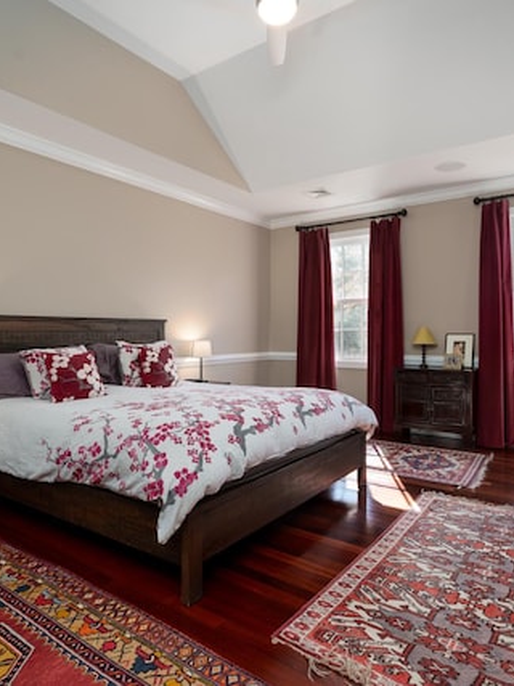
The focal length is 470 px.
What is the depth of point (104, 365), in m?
3.854
